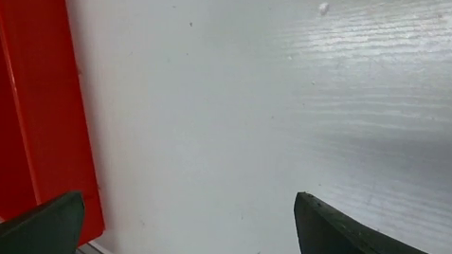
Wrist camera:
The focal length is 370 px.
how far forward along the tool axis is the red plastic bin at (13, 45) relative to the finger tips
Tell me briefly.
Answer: Around 23.9 centimetres forward.
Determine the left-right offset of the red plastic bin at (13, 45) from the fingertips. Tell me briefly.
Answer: Roughly 18.5 centimetres left for the red plastic bin at (13, 45).
